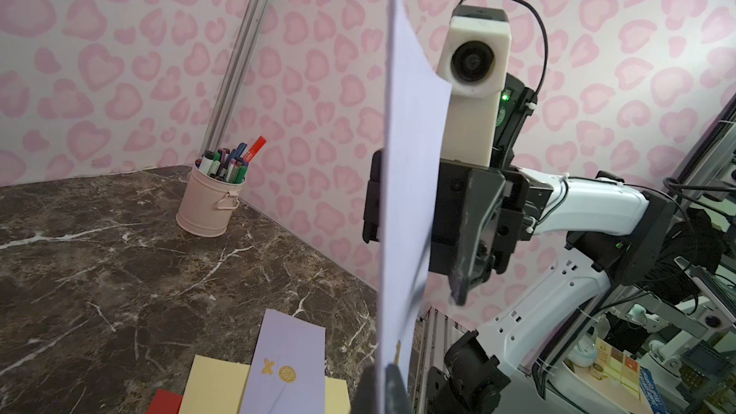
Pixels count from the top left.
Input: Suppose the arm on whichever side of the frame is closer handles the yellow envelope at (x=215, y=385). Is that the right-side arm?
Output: no
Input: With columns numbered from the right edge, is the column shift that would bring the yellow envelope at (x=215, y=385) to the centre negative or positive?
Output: negative
